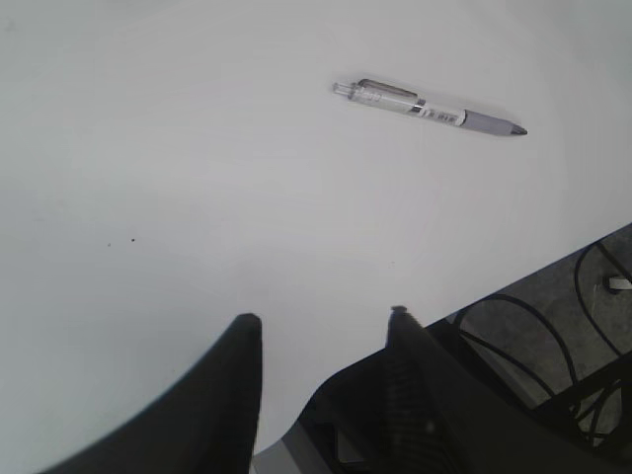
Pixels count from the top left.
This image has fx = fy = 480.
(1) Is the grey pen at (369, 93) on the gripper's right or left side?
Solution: right
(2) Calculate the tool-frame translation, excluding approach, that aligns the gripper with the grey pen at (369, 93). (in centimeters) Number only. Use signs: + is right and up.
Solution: (3.1, 3.7)
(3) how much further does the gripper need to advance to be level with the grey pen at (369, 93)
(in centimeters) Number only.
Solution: 22.0
